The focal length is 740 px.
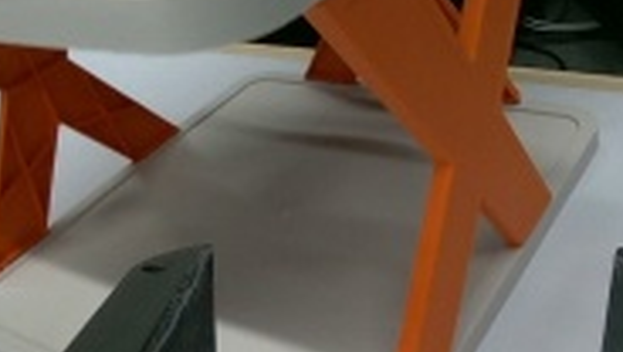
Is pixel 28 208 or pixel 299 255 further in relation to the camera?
pixel 28 208

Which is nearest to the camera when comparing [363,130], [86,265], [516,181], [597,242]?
[516,181]

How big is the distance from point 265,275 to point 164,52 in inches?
7.82

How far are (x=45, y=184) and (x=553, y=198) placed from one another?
0.257m

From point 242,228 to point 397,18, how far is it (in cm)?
19.8

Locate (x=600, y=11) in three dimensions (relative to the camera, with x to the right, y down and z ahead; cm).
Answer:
(65.2, -36.6, 166.5)

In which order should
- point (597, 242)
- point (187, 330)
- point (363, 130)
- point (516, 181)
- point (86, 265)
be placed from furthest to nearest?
point (363, 130)
point (86, 265)
point (597, 242)
point (516, 181)
point (187, 330)

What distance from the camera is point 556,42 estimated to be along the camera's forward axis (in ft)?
6.531

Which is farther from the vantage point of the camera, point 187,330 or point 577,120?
point 577,120

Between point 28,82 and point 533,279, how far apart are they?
0.259m

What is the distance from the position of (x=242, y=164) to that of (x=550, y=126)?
170mm

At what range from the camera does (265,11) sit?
147mm

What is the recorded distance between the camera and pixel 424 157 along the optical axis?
0.389 meters

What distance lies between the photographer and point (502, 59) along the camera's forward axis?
251 mm

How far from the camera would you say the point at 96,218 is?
0.404 m

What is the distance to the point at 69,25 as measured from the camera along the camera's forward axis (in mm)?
161

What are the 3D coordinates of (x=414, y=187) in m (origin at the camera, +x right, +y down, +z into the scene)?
(0.052, 0.006, 0.368)

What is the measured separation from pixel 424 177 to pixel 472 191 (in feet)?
0.404

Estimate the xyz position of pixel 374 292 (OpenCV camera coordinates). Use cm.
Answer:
(2.7, 5.0, 30.9)

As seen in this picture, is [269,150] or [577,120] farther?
[269,150]

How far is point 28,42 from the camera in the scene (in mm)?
172

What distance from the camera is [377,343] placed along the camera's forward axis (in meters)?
0.285

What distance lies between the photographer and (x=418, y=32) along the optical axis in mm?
202
